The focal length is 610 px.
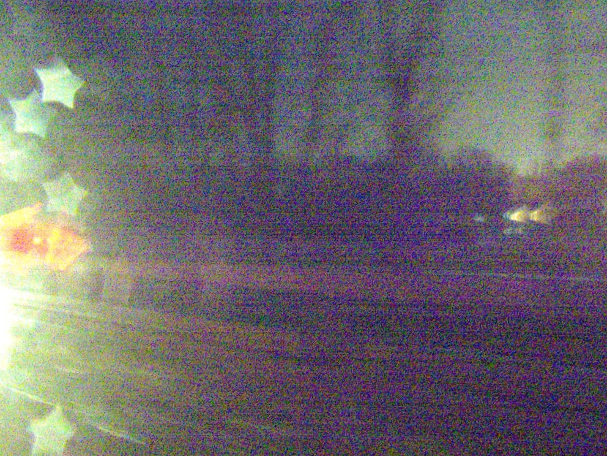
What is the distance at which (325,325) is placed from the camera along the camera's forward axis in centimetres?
2027

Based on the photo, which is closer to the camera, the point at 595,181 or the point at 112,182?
the point at 112,182

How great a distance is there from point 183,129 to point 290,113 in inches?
174

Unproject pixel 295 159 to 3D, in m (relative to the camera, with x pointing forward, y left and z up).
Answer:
(24.13, 0.34, 2.62)

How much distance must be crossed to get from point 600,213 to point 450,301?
12054mm

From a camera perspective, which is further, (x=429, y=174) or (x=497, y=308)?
(x=497, y=308)

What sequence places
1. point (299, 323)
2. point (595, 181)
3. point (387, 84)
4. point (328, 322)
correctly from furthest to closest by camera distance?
point (595, 181), point (328, 322), point (299, 323), point (387, 84)

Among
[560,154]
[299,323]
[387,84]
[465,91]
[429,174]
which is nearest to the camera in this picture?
[429,174]

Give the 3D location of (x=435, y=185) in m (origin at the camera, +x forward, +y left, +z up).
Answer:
(9.00, -1.88, 0.59)

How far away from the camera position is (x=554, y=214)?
1738 centimetres

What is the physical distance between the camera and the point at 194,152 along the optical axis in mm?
24004

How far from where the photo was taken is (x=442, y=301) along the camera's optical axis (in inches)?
1382

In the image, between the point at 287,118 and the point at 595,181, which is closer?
the point at 287,118

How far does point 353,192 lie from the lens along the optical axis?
2459 cm

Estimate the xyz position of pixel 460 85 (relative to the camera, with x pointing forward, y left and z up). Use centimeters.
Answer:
(1437, -354, 317)

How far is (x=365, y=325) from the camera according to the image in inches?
844

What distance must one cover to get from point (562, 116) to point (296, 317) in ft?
32.5

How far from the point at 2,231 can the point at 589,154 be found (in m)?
68.7

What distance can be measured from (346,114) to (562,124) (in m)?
7.88

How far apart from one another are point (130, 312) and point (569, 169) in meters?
12.2

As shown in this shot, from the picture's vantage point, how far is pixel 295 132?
85.7ft

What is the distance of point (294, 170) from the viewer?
23405mm

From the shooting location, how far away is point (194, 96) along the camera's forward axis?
23830 mm
